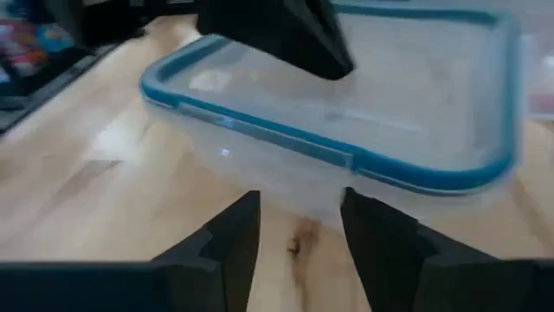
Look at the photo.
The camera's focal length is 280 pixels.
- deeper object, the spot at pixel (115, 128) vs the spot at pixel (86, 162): spot at pixel (115, 128)
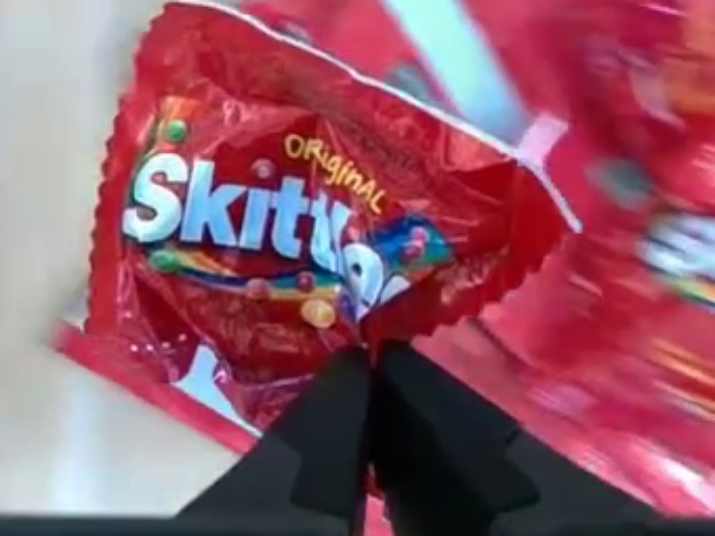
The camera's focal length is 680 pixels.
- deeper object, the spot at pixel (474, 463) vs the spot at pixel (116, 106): spot at pixel (116, 106)
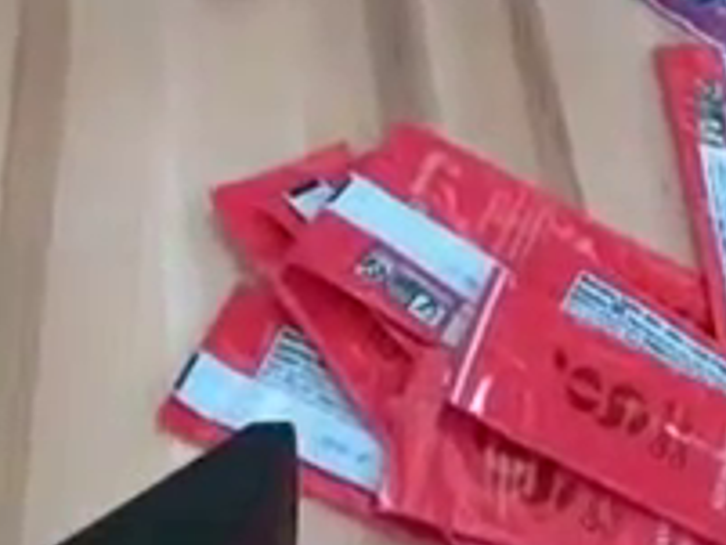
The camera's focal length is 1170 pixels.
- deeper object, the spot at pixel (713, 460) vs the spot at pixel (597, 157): spot at pixel (597, 157)
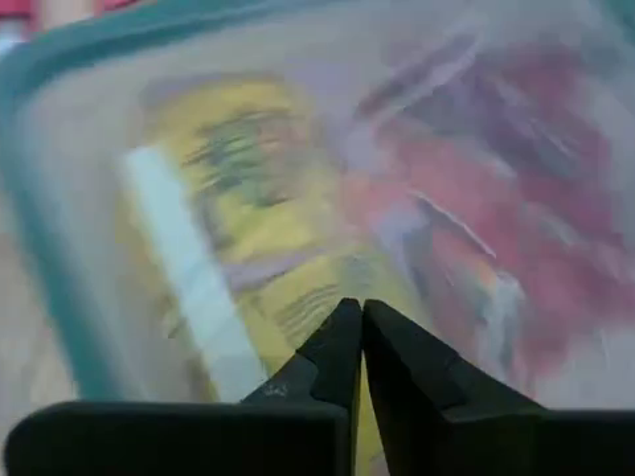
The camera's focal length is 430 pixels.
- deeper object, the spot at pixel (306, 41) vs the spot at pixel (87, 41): spot at pixel (306, 41)
